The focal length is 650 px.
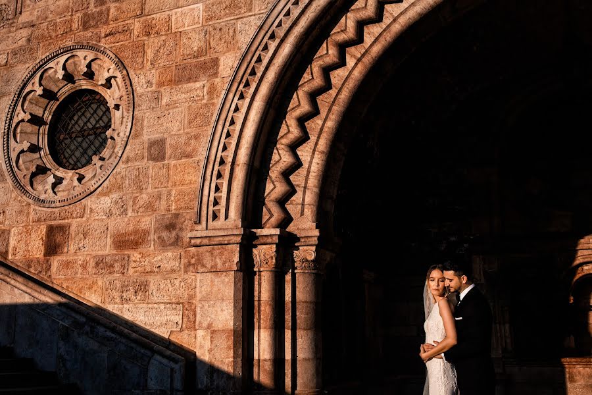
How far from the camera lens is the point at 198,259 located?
6832 millimetres

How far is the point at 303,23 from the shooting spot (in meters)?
6.85

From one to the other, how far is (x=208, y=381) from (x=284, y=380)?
0.76m

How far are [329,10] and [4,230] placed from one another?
4.89 metres

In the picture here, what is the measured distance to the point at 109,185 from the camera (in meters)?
7.72

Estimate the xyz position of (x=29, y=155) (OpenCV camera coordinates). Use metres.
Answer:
(-3.45, -0.54, 8.48)

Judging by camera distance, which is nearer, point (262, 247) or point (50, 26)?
point (262, 247)

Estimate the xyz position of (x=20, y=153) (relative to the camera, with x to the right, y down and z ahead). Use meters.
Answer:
(-3.56, -0.57, 8.45)

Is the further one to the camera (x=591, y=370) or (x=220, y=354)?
(x=591, y=370)

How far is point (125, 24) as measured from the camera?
316 inches

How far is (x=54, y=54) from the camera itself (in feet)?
27.6

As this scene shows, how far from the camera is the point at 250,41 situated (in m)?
7.13

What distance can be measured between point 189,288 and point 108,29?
3476mm

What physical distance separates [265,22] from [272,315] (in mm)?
3113

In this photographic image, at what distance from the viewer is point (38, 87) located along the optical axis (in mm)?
8484

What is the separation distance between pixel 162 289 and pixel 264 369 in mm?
1488

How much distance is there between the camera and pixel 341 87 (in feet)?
22.7

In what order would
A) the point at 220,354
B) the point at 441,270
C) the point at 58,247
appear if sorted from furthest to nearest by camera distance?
the point at 58,247 → the point at 220,354 → the point at 441,270

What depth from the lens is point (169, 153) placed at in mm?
7406

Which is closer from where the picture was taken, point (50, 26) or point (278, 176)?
point (278, 176)

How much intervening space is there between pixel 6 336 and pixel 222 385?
7.82 feet

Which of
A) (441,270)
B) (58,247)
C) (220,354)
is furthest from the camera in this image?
(58,247)

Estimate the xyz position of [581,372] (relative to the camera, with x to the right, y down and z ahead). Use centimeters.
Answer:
(347, 214, 797)
